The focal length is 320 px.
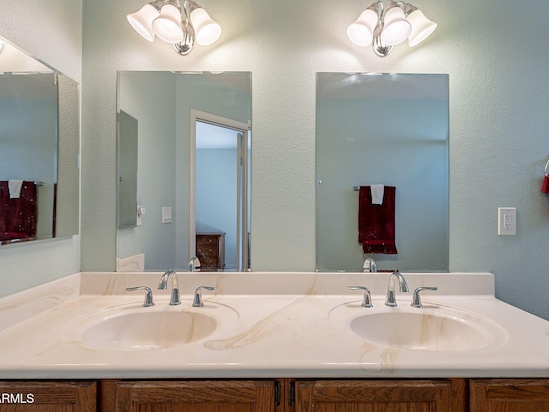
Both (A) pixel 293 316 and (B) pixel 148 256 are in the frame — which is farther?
(B) pixel 148 256

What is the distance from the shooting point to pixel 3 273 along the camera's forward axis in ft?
3.43

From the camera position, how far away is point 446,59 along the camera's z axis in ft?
4.68

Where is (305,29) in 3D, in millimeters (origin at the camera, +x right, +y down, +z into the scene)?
(140, -791, 1441)

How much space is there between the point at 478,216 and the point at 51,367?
162 cm

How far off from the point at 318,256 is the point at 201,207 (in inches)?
22.1

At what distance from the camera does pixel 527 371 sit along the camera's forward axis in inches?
32.0

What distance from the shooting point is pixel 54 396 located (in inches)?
32.9

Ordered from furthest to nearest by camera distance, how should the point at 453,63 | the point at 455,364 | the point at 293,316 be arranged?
the point at 453,63
the point at 293,316
the point at 455,364

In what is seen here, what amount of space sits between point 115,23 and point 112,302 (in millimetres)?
1209

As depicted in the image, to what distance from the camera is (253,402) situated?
0.84m

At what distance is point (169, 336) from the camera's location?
1229 mm

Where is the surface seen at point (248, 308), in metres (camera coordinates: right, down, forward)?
(-0.10, 0.39, 1.25)

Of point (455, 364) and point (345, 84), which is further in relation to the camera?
point (345, 84)

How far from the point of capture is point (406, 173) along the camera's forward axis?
4.69 feet

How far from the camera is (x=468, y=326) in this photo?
1.13 m

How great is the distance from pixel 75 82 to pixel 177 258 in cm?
87

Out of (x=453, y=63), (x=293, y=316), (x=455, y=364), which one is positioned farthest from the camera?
(x=453, y=63)

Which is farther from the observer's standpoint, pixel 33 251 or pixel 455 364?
pixel 33 251

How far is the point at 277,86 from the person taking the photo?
1.44 meters

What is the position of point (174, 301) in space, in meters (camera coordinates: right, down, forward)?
(-0.40, 0.38, 1.30)

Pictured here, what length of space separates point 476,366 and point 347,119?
1.03 m

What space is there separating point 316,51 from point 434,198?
0.84m
